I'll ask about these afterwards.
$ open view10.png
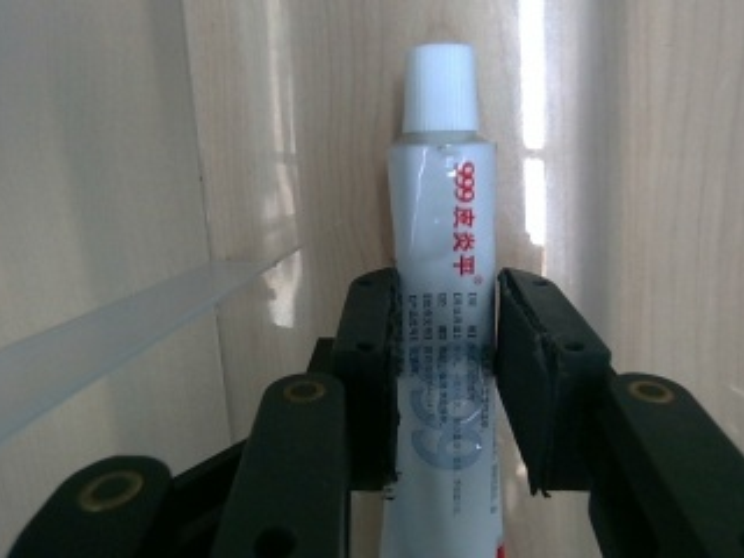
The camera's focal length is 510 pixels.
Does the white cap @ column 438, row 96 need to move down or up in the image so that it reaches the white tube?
down
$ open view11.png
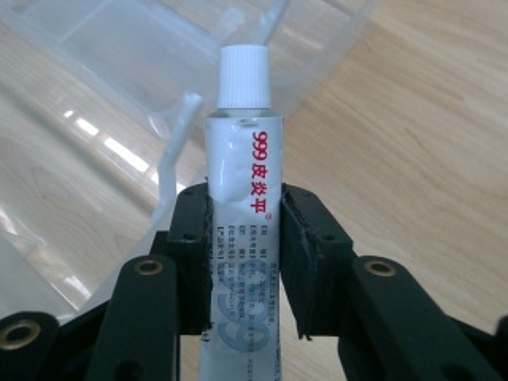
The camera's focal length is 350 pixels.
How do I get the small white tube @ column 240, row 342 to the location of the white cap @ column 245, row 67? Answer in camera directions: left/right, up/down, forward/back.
right by 0.001 meters, up by 0.074 meters, back by 0.002 meters
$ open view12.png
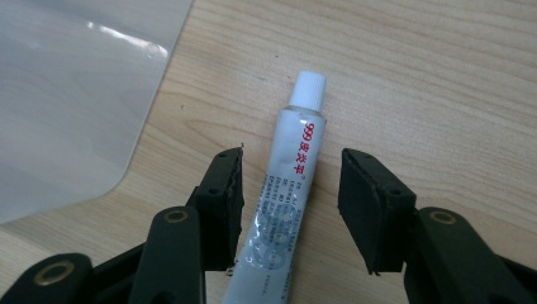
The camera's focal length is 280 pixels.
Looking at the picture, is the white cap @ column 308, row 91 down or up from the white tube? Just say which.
up
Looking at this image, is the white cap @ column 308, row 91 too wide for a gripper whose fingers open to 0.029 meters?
no
